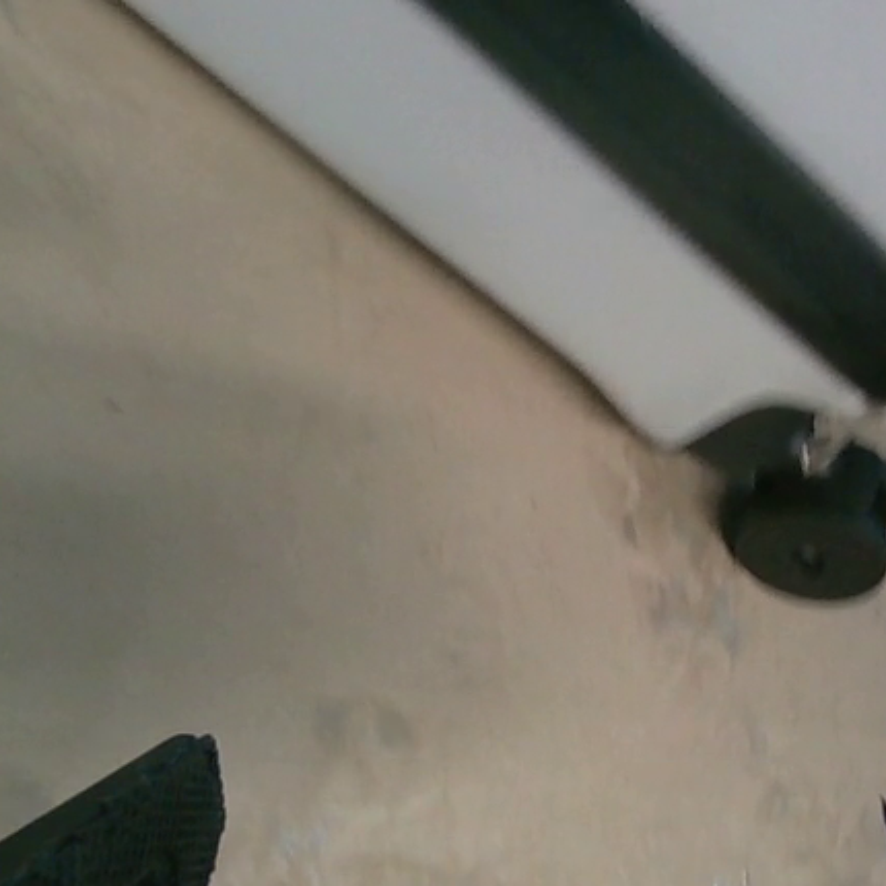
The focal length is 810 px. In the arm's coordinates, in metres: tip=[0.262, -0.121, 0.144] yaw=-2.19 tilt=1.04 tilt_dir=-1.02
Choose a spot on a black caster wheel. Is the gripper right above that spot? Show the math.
Black caster wheel: at (808, 536)
Spot straight below the gripper: (254, 827)
Gap right in the picture ≈ 0.173 m
Gap up in the picture ≈ 0.101 m
Picture right, in the arm's axes = (cos(yaw), sin(yaw)) = (cos(-2.19), sin(-2.19)) = (-0.580, -0.814)
Picture up, in the arm's axes = (-sin(yaw), cos(yaw)) = (0.814, -0.580)
Move = gap right × picture right + gap up × picture up = 0.173 × (-0.580, -0.814) + 0.101 × (0.814, -0.580) = (-0.018, -0.199) m
Target = tip + move = (0.262, -0.121) + (-0.018, -0.199) = (0.244, -0.320) m
Distance to move = √((-0.018)² + (-0.199)²) = 0.200 m
Lined up (within 0.02 m)? 0.200 ≥ 0.02, so no
